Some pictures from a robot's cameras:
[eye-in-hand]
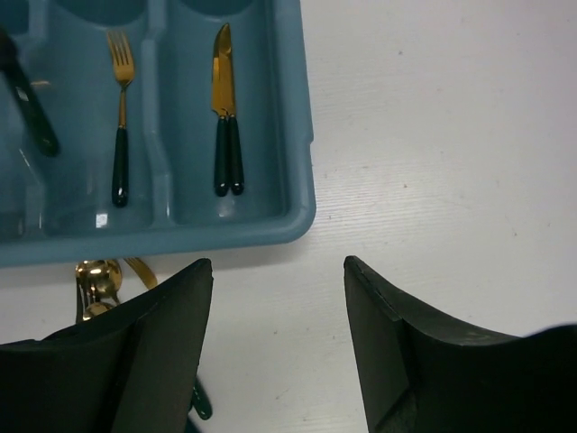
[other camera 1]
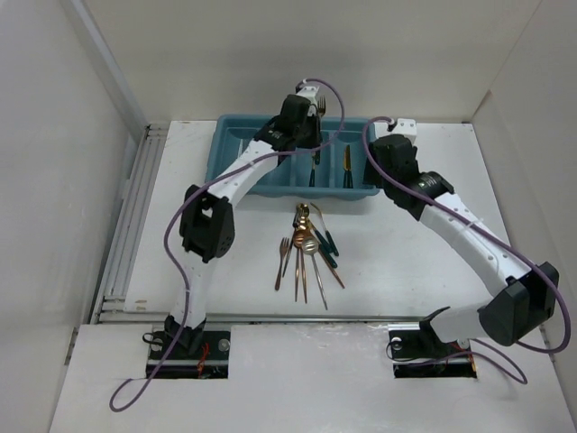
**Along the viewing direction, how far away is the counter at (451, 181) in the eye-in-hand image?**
379 mm.

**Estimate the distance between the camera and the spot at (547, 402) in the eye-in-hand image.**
36 mm.

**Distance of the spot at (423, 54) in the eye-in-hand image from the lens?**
401 mm.

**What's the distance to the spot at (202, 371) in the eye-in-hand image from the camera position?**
355 mm.

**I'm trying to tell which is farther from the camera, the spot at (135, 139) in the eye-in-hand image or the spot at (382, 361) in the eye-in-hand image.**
The spot at (135, 139) in the eye-in-hand image.

